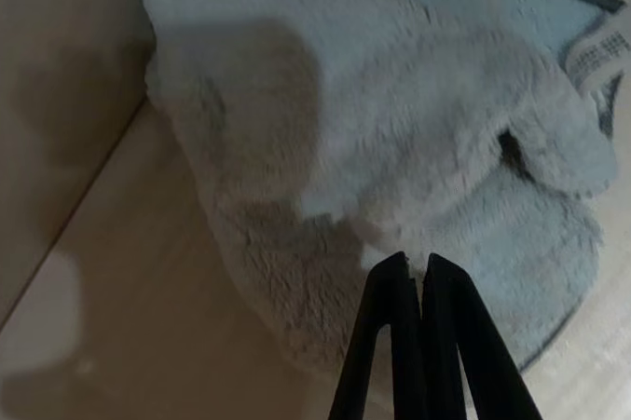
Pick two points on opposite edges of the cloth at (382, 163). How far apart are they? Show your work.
True span ≈ 11.7 cm
Endpoints: (189, 163), (615, 163)
Span in pixels = 615 - 189 = 426 px
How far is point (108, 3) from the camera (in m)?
0.157
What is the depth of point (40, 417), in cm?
21.5
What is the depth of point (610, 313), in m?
0.207
